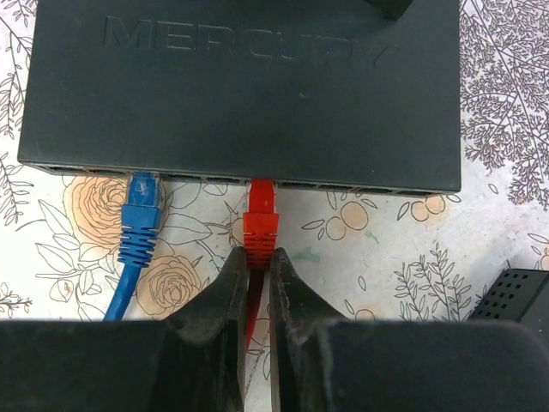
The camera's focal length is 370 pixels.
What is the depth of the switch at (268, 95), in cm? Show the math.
Physical span: about 15.6 cm
Opposite edges: (26, 93), (459, 98)
Span in the image = sqrt((459 - 26)^2 + (98 - 93)^2) = 433 px
Depth = focal length * physical span / span in the image = 370 * 15.6 / 433 = 13.3 cm
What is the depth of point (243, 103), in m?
0.132
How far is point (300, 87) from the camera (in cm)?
13.4
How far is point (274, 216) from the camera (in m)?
0.135
